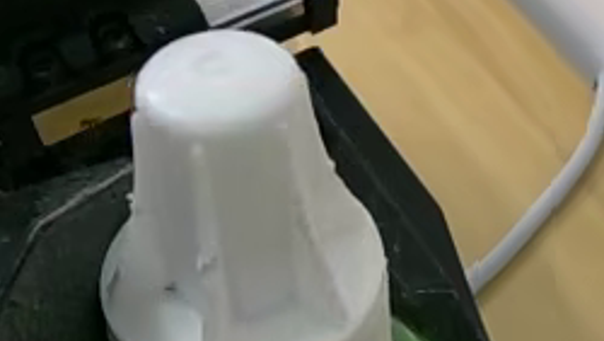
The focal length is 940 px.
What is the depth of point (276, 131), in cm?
7.6
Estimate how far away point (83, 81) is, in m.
0.13
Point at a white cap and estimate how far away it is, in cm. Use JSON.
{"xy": [230, 245], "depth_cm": 7.7}
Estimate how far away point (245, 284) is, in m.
0.08
